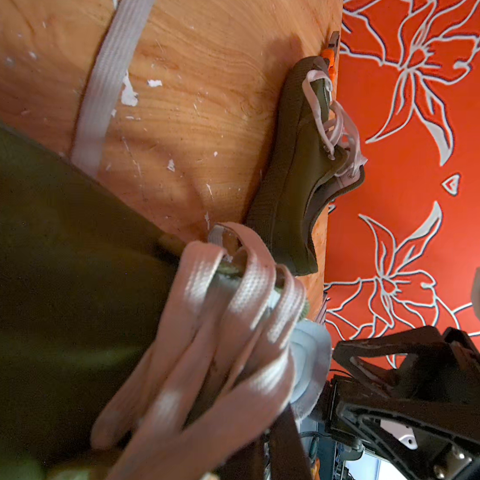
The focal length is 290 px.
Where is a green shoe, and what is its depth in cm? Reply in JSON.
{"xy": [314, 170], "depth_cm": 27.8}
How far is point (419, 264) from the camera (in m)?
0.684
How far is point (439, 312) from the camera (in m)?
0.685
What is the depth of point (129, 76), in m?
0.145
